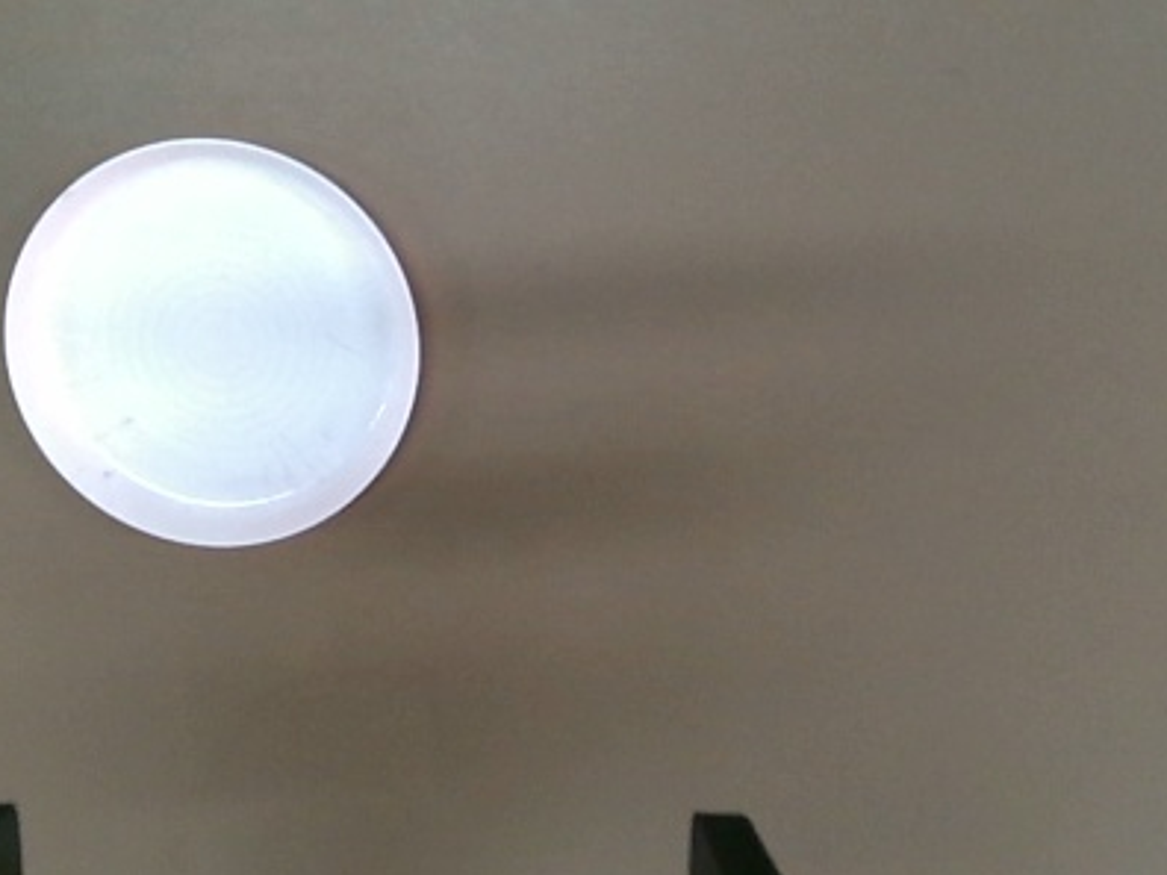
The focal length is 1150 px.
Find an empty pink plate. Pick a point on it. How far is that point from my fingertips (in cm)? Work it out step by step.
Where the fingertips would meet: at (365, 841), depth ≈ 16.4 cm
Empty pink plate: at (213, 346), depth ≈ 52.3 cm
Ahead = object depth − fingertip depth = 52.3 − 16.4 = 35.9 cm
Right of the fingertips ≈ -9.3 cm
Down from the fingertips ≈ -9.6 cm
Straight-line distance = √(ahead² + right² + down²) = √(35.9² + (-9.3)² + (-9.6)²) = 38.3 cm
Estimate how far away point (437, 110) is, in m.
0.494
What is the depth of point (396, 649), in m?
0.562
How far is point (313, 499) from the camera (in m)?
0.530
